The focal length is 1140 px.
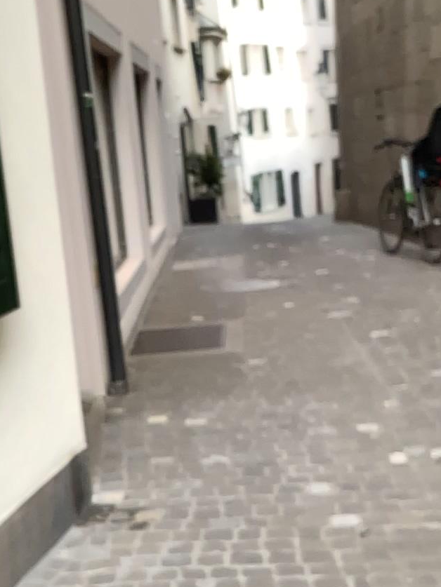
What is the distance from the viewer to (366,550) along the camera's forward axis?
3.77 m

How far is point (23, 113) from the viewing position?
3.93 m

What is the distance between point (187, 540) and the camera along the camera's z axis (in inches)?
154

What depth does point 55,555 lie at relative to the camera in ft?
12.5

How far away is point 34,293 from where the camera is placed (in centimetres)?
398
